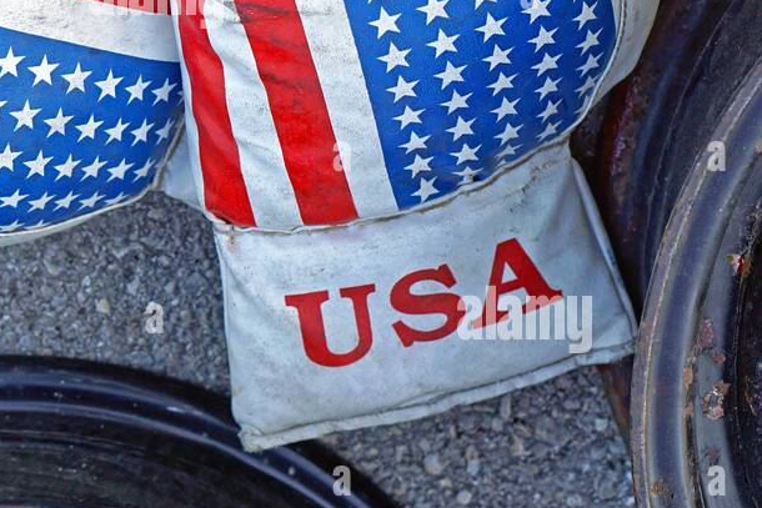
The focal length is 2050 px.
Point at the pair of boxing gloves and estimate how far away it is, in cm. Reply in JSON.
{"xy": [200, 13], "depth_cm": 66.0}
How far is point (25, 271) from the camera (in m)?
0.798
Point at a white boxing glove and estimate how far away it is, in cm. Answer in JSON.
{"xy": [389, 14], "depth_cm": 64.8}
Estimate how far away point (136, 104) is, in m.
0.689
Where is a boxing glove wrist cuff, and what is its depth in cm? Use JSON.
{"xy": [421, 305], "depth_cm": 72.6}
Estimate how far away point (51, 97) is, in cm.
67.4
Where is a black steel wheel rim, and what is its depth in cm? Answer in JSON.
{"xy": [9, 461], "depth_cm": 73.5}
